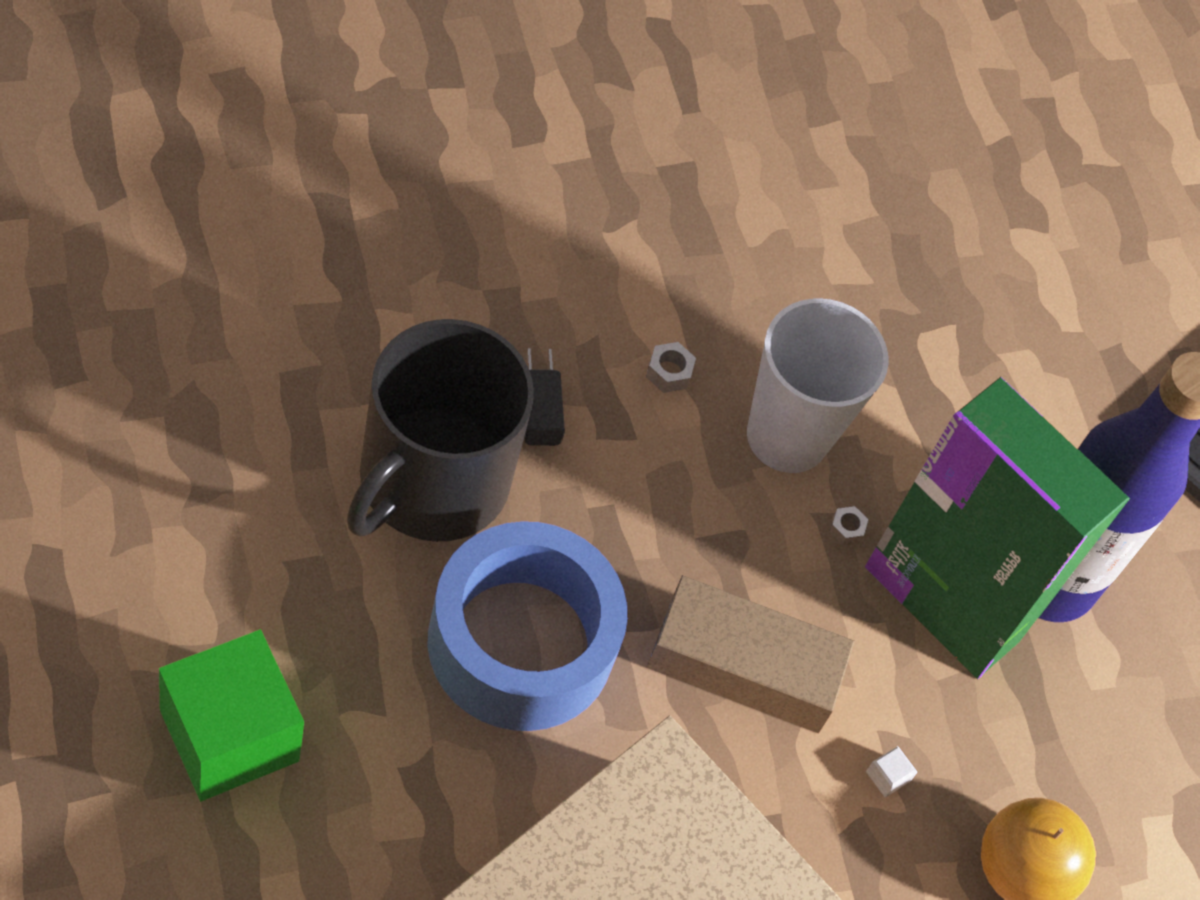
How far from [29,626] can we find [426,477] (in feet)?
0.755

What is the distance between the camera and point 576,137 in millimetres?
1452

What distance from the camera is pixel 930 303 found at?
1.433m

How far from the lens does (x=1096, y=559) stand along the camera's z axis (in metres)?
1.263

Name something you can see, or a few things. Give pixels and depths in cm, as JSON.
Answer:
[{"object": "charger", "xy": [545, 406], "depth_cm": 132.7}, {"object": "box", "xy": [993, 527], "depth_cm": 120.7}]

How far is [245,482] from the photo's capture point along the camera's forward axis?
1.295 m

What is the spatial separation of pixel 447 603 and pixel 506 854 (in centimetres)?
15.8

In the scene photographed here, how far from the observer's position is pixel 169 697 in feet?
3.845

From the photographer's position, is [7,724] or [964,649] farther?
[964,649]

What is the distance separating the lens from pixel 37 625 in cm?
123.3

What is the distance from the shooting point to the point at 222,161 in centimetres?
140.0

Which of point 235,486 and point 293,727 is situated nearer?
point 293,727

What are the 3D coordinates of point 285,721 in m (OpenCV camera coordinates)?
(-0.162, 0.140, 1.168)

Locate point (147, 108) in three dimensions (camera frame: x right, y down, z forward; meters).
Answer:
(-0.281, -0.212, 1.411)

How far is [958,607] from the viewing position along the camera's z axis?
1278mm

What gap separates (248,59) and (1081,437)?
1.885ft

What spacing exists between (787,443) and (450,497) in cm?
20.6

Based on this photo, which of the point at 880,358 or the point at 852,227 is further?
the point at 852,227
